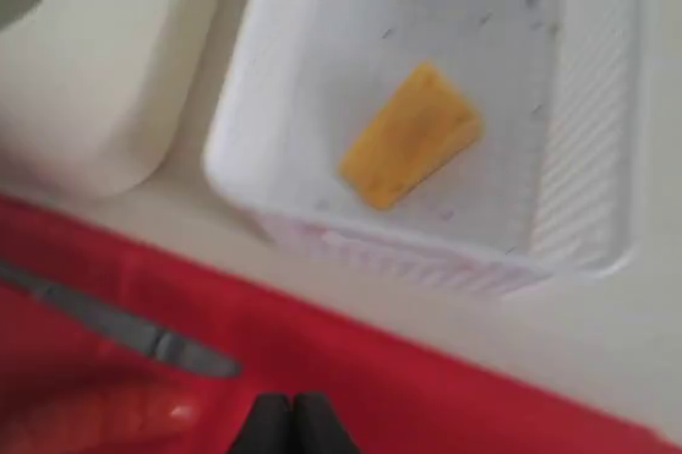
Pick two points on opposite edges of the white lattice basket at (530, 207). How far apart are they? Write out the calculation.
Real size ≈ 14.9 cm
Edge pixels: (207, 147), (634, 147)
Size in the image = 634 − 207 = 427 px
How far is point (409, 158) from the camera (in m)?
0.276
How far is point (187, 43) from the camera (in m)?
0.285
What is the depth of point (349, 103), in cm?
31.2
